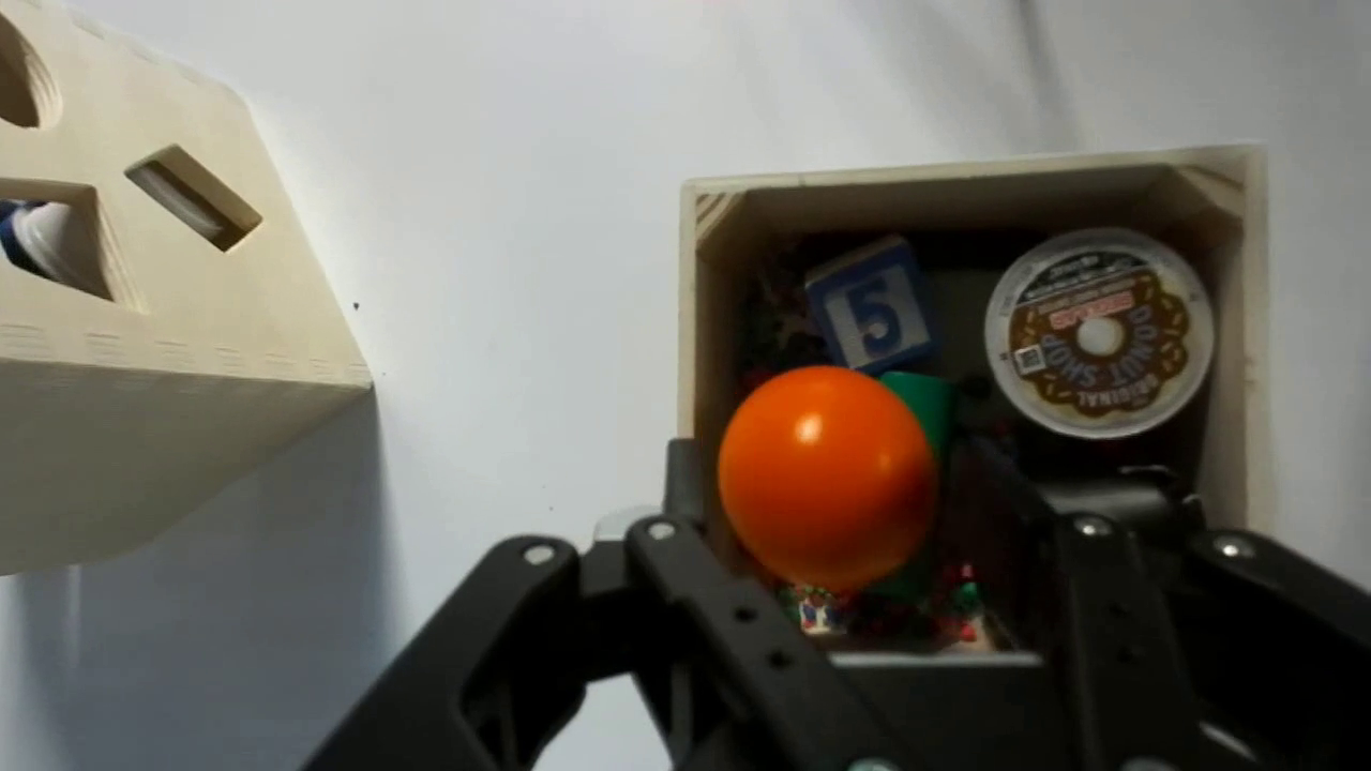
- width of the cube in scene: 2.9 cm
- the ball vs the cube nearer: the ball
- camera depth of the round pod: 18.2 cm
